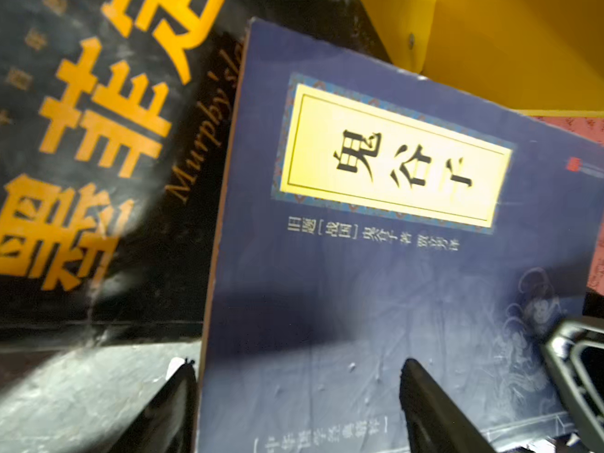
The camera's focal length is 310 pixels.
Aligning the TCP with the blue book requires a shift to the right.
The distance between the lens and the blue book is 108 mm.
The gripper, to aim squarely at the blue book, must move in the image up.
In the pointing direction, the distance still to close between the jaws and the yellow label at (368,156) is 32 mm.
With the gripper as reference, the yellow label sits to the right.
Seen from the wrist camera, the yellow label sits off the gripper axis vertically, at 56 mm up.
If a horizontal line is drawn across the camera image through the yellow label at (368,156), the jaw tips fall below it.
